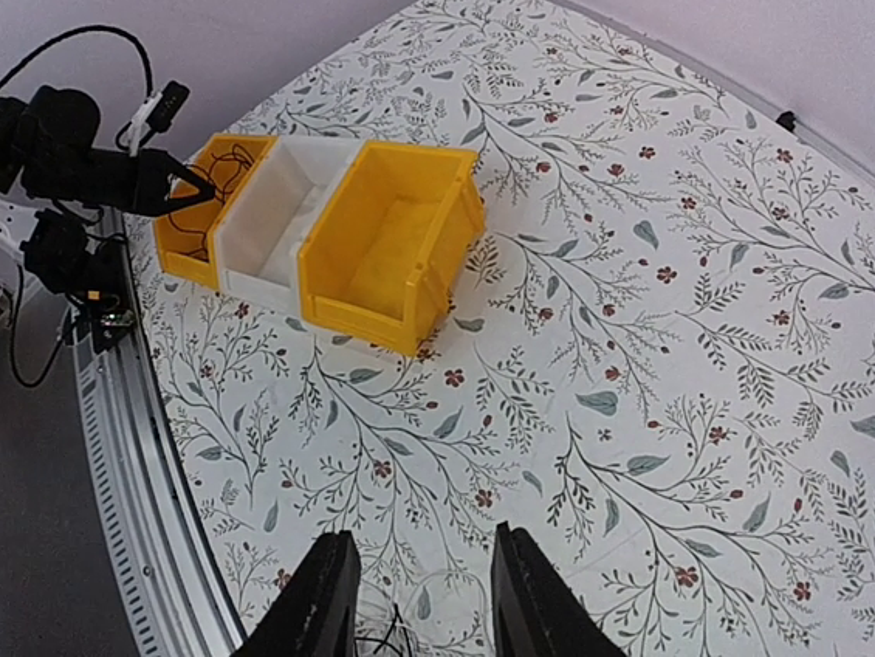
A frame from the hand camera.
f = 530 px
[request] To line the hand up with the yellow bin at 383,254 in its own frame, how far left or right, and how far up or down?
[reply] 0.030 metres to the left / 0.110 metres down
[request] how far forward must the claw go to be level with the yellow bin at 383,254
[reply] 0.421 metres
